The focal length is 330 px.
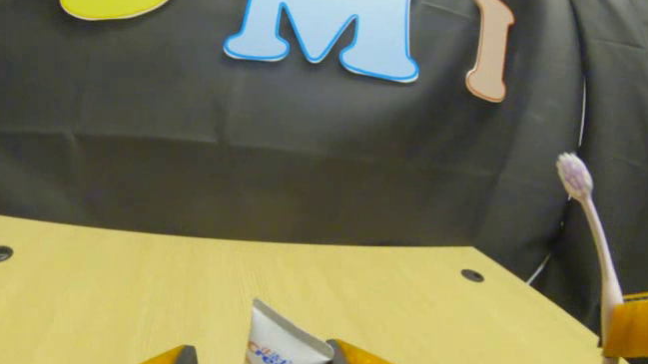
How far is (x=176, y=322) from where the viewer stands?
30.5cm

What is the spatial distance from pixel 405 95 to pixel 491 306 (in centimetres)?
49.5

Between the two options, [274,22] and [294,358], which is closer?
[294,358]

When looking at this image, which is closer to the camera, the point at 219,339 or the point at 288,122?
the point at 219,339

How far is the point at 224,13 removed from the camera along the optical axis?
51.4 centimetres

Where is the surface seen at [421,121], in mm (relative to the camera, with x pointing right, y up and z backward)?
(212, 148, -653)

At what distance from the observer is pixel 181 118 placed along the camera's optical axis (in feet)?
1.78

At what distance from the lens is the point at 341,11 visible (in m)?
0.56

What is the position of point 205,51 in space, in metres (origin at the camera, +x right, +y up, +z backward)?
(-0.208, 0.284, -0.525)

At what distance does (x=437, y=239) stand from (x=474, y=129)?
1.001ft

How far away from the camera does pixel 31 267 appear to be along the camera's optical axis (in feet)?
0.97

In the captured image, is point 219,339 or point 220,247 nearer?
point 219,339

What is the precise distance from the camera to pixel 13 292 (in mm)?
233

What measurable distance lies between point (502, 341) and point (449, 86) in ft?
1.84

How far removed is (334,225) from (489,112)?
470mm

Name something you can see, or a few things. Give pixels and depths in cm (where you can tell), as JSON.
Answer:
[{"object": "light wooden tabletop", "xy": [72, 317], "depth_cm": 24.5}, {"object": "toothbrush", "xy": [611, 289]}]

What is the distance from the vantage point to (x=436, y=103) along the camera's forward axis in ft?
2.12

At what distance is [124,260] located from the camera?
0.40 metres
